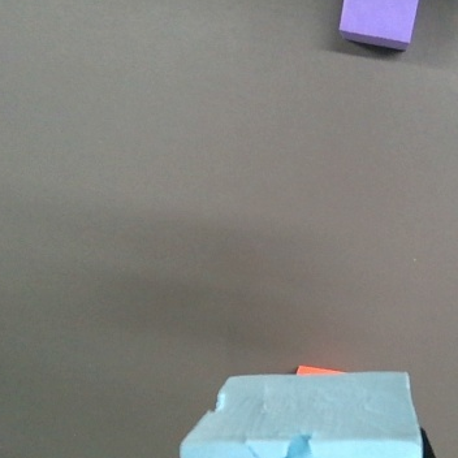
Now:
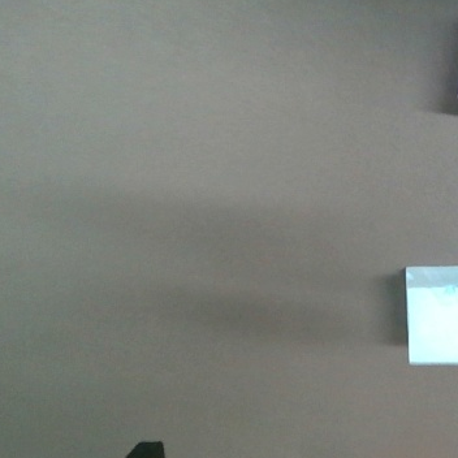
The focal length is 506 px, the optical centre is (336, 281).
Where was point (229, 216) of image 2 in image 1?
[166, 134]
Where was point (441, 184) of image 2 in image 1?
[333, 108]
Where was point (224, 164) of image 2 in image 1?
[161, 90]
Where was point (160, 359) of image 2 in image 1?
[109, 258]
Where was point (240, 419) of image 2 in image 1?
[176, 309]
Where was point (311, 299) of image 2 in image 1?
[233, 204]
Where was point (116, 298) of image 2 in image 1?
[72, 204]
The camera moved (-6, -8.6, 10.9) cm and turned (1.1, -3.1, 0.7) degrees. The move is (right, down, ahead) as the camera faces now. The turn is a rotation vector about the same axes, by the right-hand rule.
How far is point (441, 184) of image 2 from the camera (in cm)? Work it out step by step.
In image 1: (333, 108)
Lens distortion: small
Without the rotation = (333, 108) rotated by (-1.1, 3.1, -0.7) degrees = (358, 118)
Disparity in x = 358 - 441 = -83 px
Pixels from centre = 358 - 336 = 22 px
Depth = (focal length * move right - pixels from centre * move ahead) / disparity = (506 * (-6) - 22 * 10.9) / (-83) = (-3036 - 239.8) / (-83) = -3275.8 / (-83) = 39.5 cm
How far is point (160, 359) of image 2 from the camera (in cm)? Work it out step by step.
In image 1: (109, 258)
Lens distortion: small
Without the rotation = (109, 258) rotated by (-1.1, 3.1, -0.7) degrees = (141, 271)
Disparity in y = 271 - 359 = -88 px
Pixels from centre = 271 - 281 = -10 px
Depth = (focal length * move down - pixels from centre * move ahead) / disparity = (506 * (-8.6) - (-10) * 10.9) / (-88) = (-4351.6 - (-109)) / (-88) = -4242.6 / (-88) = 48.2 cm
